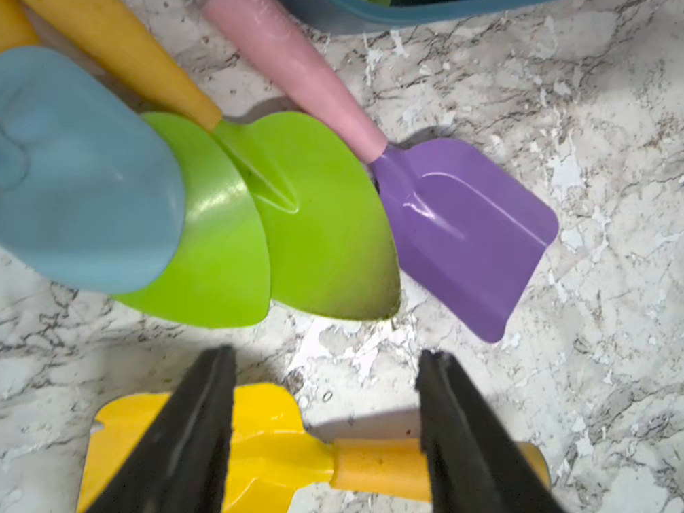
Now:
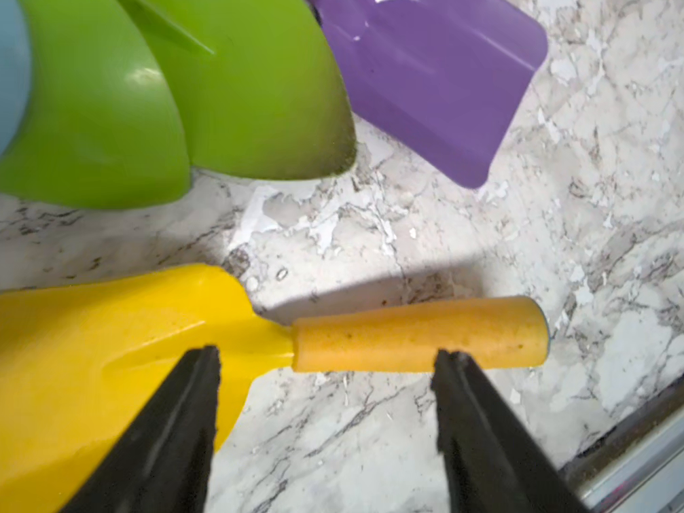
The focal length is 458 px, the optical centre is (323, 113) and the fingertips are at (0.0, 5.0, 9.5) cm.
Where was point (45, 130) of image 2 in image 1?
[177, 268]
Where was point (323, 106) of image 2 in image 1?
[378, 262]
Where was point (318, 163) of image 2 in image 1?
[369, 308]
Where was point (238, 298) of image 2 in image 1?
[293, 415]
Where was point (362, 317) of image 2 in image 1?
[390, 444]
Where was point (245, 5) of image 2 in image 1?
[326, 178]
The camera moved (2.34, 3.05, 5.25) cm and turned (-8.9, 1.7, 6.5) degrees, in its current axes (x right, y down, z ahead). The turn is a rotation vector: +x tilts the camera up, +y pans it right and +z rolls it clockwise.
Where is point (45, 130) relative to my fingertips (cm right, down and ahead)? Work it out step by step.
Same point in image 1: (177, 268)
Lens distortion: small
Without the rotation = (177, 268) rotated by (8.9, -1.7, -6.5) degrees = (182, 209)
Shift in x = 182 − 45 = 137 px
Pixels from centre = 182 − 323 = -141 px
Depth = (focal length × move right − pixels from centre × move ahead) / shift = (458 × 2.34 − (-141) × 5.25) / 137 = (1071.72 − (-740.25)) / 137 = 1811.97 / 137 = 13.2 cm
Right of the camera = (x − centre x) × depth / focal length = (45 − 323) × 13.2 / 458 = -8.0 cm
Down from the camera = (y − centre y) × depth / focal length = (130 − 113) × 13.2 / 458 = 0.5 cm
Offset = (right, down, depth) − fingertips = (-8.0, 0.5, 13.2) − (0.0, 5.0, 9.5) = (-8.0, -4.5, 3.7) cm
Between the fingers? no
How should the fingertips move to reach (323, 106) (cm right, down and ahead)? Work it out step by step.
Same point in image 1: (378, 262)
Lens distortion: small, but non-square pixels can throw off triangulation
Depth by eye ≈ 16.1 cm
Right of the camera = (x − centre x) × depth / focal length = (323 − 323) × 16.1 / 458 = 0.0 cm
Down from the camera = (y − centre y) × depth / focal length = (106 − 113) × 16.1 / 458 = -0.2 cm
Offset = (right, down, depth) − fingertips = (0.0, -0.2, 16.1) − (0.0, 5.0, 9.5) = (0.0, -5.2, 6.6) cm
Between the fingers? no
